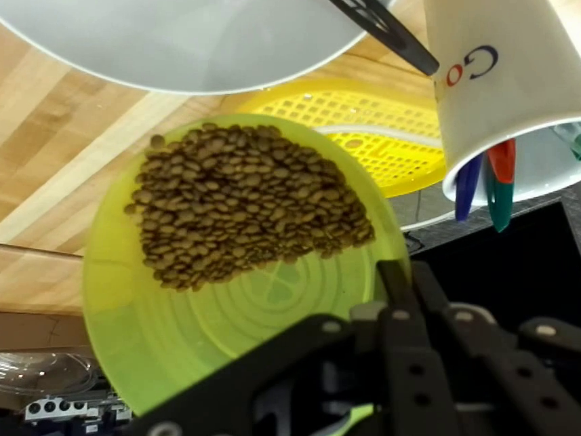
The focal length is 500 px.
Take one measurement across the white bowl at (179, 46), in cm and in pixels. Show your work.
True span ≈ 13.8 cm
Opposite edges: (37, 47), (348, 47)
Span in pixels = 348 - 37 = 311 px
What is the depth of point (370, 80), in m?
0.39
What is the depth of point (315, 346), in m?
0.11
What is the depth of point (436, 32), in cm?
28.1
